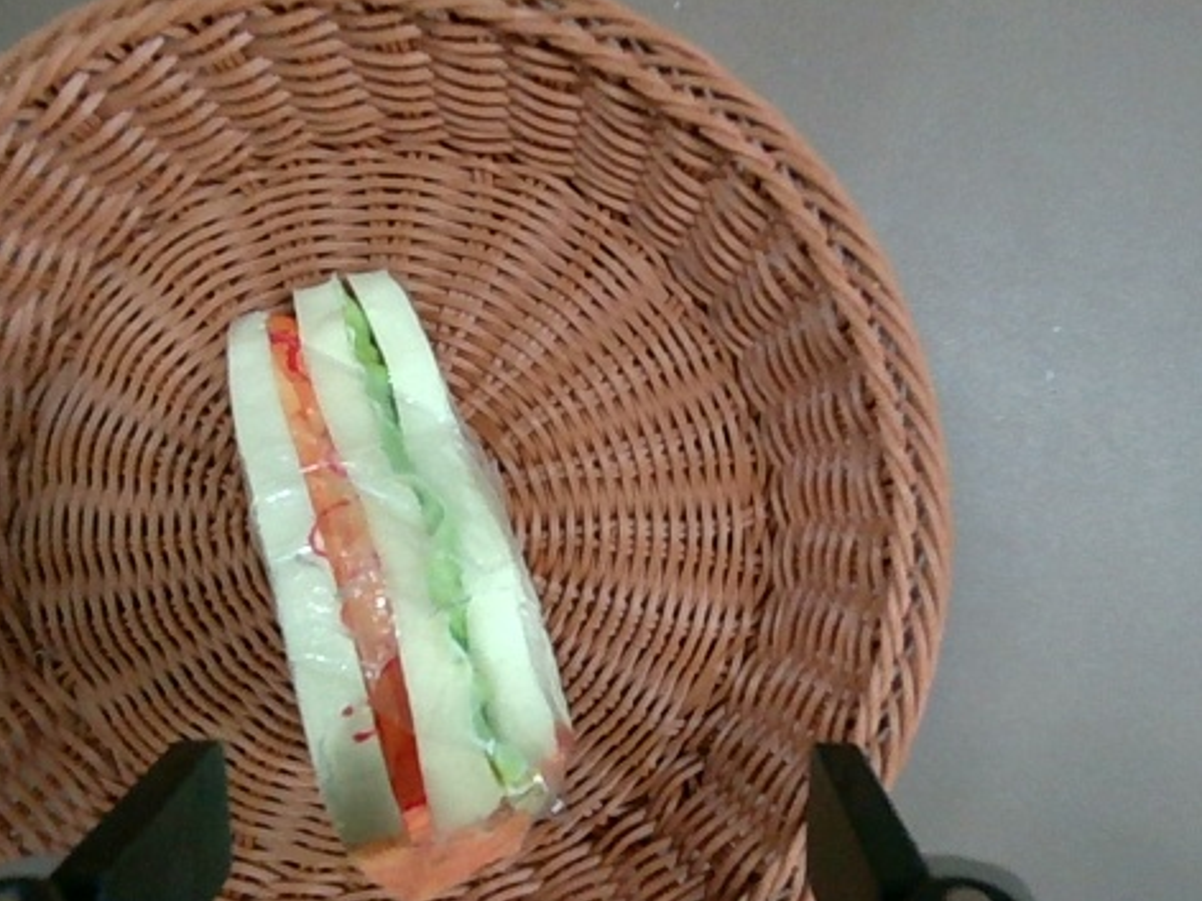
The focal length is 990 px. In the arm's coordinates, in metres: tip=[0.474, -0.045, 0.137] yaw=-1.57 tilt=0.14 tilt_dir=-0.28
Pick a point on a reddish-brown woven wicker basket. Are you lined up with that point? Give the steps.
Reddish-brown woven wicker basket: pixel (21, 585)
Spot straight below the gripper: (530, 711)
Error right in the picture ≈ -0.151 m
Error up in the picture ≈ 0.011 m
Picture right, in the arm's axes = (cos(yaw), sin(yaw)) = (cos(-1.57), sin(-1.57)) = (0.001, -1.000)
Picture up, in the arm's axes = (-sin(yaw), cos(yaw)) = (1.000, 0.001)
Move = error right * picture right + error up * picture up = -0.151 * (0.001, -1.000) + 0.011 * (1.000, 0.001) = (0.011, 0.151) m
Goal = tip + move = (0.474, -0.045) + (0.011, 0.151) = (0.485, 0.106) m
Length of the move = sqrt(0.011^2 + 0.151^2) = 0.151 m
Lined up (within 0.02 m)? 0.151 >= 0.02, so no
